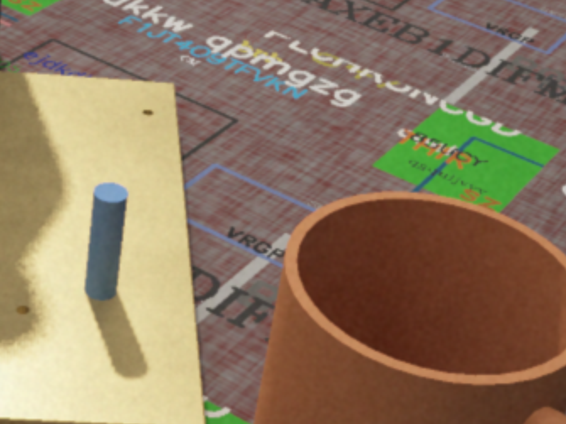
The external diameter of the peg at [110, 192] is 0.4 inches.
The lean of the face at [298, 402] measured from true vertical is 0°.
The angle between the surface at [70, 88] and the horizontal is 0°.
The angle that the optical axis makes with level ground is 34°.
